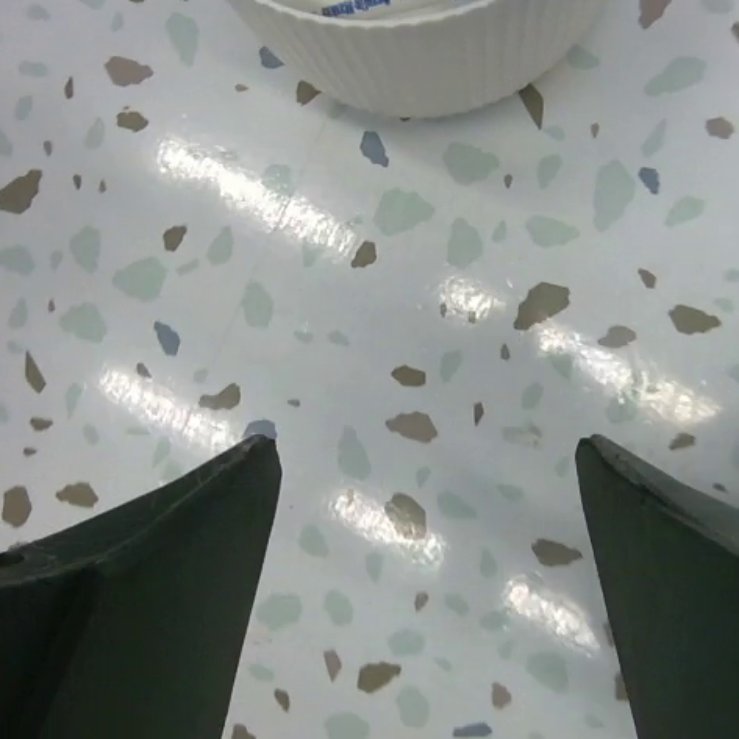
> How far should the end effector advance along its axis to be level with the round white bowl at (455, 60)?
Estimated 9.5 centimeters.
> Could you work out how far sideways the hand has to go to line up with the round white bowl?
Something like 0.8 centimeters to the right.
